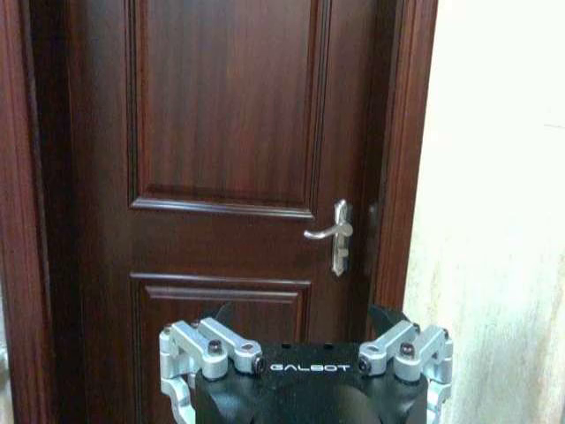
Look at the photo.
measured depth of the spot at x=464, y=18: 59.3 cm.
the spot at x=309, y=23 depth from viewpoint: 65.2 cm.
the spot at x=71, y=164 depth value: 62.3 cm.
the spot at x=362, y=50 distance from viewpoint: 66.4 cm.
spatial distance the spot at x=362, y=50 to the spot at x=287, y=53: 17.4 cm.
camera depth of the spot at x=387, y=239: 62.5 cm.
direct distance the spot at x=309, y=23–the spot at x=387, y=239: 40.4 cm.
